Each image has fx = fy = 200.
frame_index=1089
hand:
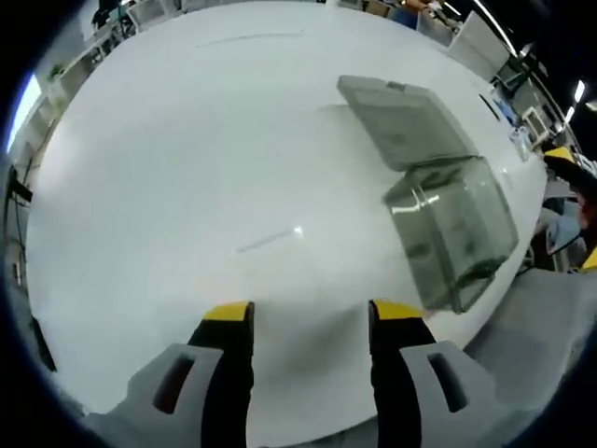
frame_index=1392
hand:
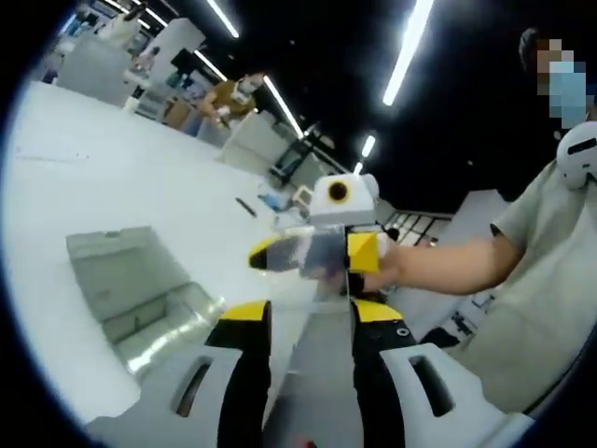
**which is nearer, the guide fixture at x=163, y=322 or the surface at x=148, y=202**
Checking the guide fixture at x=163, y=322 against the surface at x=148, y=202, the one with less depth is the guide fixture at x=163, y=322.

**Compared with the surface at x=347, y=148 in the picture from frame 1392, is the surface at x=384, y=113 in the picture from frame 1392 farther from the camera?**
nope

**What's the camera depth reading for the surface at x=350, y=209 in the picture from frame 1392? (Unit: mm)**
The range from the camera to the surface at x=350, y=209 in the picture from frame 1392 is 222 millimetres.

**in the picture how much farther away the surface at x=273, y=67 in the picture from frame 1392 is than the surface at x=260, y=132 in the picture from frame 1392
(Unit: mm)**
How much farther the surface at x=273, y=67 in the picture from frame 1392 is than the surface at x=260, y=132 in the picture from frame 1392 from the camera: 2221 millimetres.

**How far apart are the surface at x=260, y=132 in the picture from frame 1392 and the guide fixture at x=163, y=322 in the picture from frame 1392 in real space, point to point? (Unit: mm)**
As the crow flies, the surface at x=260, y=132 in the picture from frame 1392 to the guide fixture at x=163, y=322 in the picture from frame 1392 is 1300 millimetres.

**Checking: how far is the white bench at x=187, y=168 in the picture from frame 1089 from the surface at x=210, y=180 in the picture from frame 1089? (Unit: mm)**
The white bench at x=187, y=168 in the picture from frame 1089 and the surface at x=210, y=180 in the picture from frame 1089 are 29 millimetres apart.

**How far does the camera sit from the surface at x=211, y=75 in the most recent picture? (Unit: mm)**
The camera sees the surface at x=211, y=75 in the most recent picture at a depth of 3037 millimetres.

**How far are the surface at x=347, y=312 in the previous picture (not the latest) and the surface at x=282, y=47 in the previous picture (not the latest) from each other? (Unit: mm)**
Taking depth into account, the surface at x=347, y=312 in the previous picture (not the latest) and the surface at x=282, y=47 in the previous picture (not the latest) are 377 millimetres apart.

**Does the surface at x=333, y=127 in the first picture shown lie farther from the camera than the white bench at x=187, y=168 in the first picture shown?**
yep

